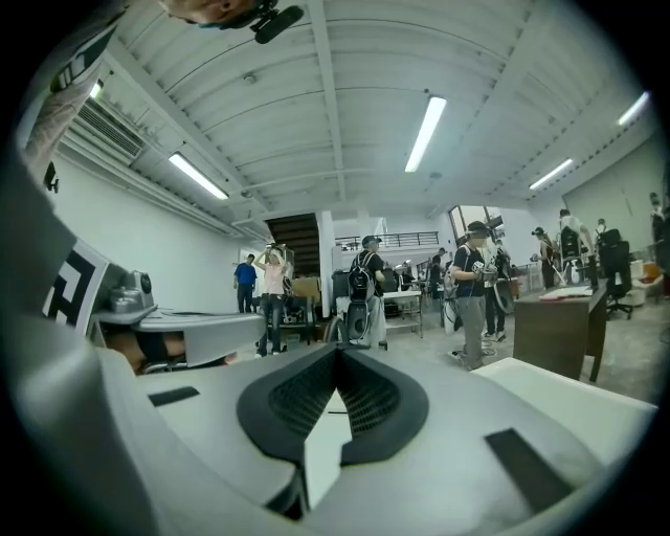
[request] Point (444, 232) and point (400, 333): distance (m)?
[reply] approximately 4.251 m
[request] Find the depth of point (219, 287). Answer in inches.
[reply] approximately 138.8 in
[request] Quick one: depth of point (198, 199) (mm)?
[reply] approximately 2533 mm
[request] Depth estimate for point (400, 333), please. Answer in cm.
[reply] approximately 271.3 cm
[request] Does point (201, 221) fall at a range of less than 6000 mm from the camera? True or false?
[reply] true
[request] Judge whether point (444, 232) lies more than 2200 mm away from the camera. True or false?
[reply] true
